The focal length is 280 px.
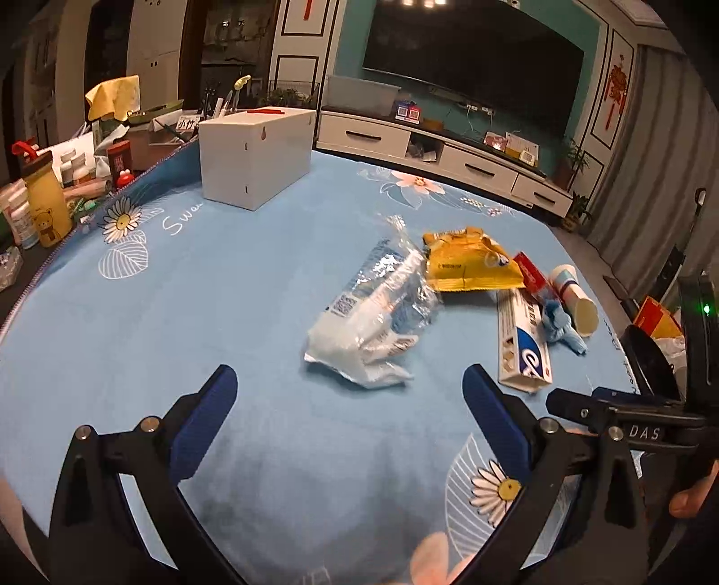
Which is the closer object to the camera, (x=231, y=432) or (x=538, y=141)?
(x=231, y=432)

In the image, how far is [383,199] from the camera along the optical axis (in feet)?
1.418

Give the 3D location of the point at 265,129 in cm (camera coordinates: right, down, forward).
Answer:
(-10.1, -19.7, 29.0)

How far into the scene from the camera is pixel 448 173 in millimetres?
1714

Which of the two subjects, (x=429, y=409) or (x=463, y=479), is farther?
(x=429, y=409)

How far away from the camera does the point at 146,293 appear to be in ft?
0.702

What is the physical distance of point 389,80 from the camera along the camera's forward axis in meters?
1.560

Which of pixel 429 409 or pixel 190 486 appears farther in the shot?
pixel 429 409

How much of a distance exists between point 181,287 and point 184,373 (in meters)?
0.094

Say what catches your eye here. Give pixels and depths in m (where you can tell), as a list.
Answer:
- crumpled clear plastic bag [373,315]
- blue-white toothpaste box [524,347]: 0.213 m
- black trash bin [647,360]
- TV cabinet [441,158]: 1.658 m
- yellow snack bag [468,261]: 0.243 m
- white box [254,153]: 0.295 m

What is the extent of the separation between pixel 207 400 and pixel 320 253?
229 millimetres

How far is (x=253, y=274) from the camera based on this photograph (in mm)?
257

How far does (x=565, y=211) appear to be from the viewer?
1694 millimetres

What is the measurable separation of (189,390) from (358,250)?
8.90 inches

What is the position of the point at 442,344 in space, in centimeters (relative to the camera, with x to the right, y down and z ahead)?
(8.4, 4.8, 23.2)

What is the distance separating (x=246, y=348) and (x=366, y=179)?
0.394 meters

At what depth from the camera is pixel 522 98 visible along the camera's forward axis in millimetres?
1387

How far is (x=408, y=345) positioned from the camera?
18.6 cm
